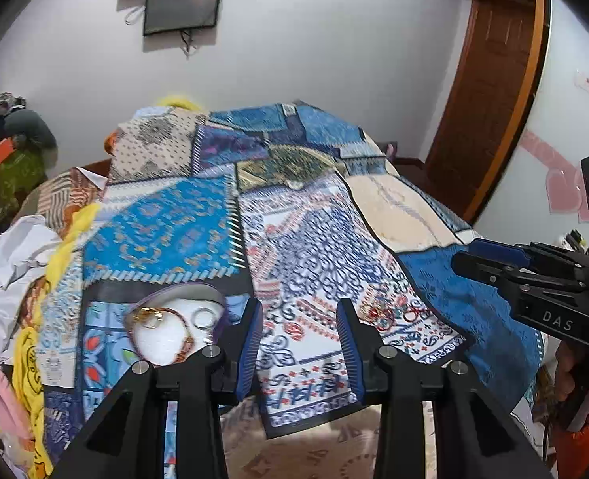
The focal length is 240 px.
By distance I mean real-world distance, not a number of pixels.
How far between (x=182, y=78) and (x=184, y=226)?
1260 mm

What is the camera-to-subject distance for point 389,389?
60 mm

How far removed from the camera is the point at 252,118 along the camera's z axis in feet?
2.426

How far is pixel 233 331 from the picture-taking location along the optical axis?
91 millimetres

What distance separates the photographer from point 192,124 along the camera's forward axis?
0.568 m

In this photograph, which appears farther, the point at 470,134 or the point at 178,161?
the point at 470,134

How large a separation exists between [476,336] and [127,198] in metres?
0.637

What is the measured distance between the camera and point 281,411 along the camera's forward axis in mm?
128

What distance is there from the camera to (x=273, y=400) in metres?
0.135

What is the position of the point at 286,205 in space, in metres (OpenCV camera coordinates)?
(-0.011, -0.049, 0.344)

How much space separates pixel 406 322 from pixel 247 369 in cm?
16.6

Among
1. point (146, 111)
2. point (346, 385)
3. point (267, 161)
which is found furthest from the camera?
point (146, 111)

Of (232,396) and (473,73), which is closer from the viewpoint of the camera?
(232,396)

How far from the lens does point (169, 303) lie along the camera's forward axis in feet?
0.667

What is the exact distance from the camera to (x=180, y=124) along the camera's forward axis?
544 mm

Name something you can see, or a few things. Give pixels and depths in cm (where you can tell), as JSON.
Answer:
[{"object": "patchwork quilt", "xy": [308, 267], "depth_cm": 22.7}, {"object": "purple-rimmed tray", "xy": [169, 334], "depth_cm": 18.0}, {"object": "white sheet", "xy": [11, 259]}]

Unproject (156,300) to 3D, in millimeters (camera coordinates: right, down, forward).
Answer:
(-131, 57, 198)

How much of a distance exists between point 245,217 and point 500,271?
294mm
